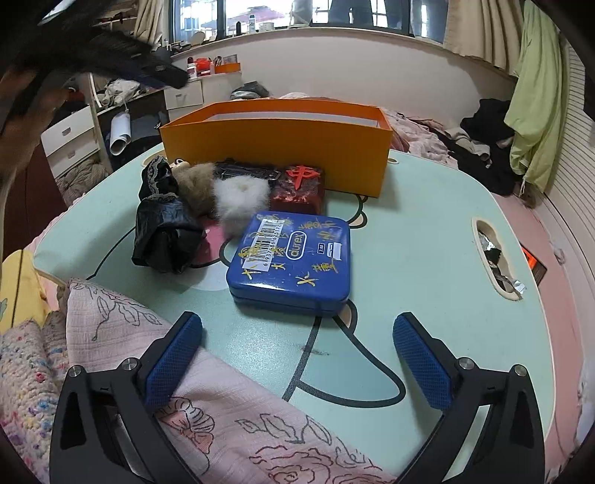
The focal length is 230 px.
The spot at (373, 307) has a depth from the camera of 4.9 inches.
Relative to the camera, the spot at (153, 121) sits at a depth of 50.0 inches.
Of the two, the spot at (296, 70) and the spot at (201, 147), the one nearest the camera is the spot at (201, 147).
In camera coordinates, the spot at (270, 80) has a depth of 46.2 inches.
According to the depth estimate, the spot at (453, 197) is 8.2 inches from the camera.
